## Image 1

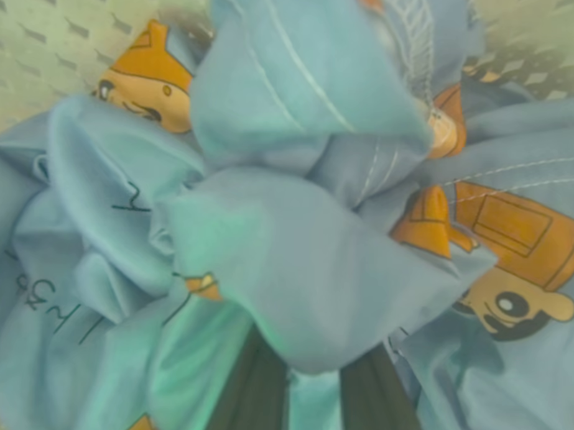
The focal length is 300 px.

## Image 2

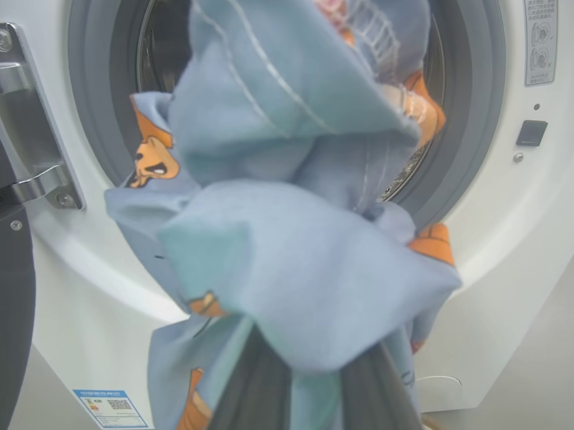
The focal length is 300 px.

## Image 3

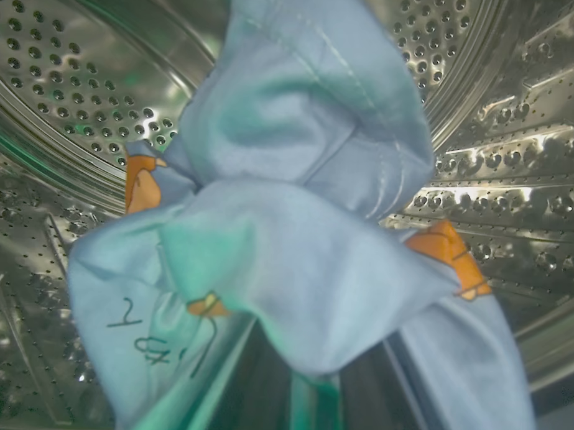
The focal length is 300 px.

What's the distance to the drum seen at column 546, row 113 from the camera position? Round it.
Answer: ~22 cm
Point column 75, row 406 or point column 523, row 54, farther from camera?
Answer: Point column 523, row 54
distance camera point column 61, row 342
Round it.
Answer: ~23 cm
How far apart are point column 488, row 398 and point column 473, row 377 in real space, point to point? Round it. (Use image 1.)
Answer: ~1 cm
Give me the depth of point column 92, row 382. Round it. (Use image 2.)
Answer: ~39 cm
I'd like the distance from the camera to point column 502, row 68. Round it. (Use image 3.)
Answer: ~27 cm
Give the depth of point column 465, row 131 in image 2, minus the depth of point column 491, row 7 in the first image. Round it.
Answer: 16 cm
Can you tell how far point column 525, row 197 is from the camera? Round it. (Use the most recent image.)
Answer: ~22 cm
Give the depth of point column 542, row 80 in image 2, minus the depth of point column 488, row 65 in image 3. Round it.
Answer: -6 cm
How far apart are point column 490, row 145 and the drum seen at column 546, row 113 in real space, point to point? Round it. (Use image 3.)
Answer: ~5 cm
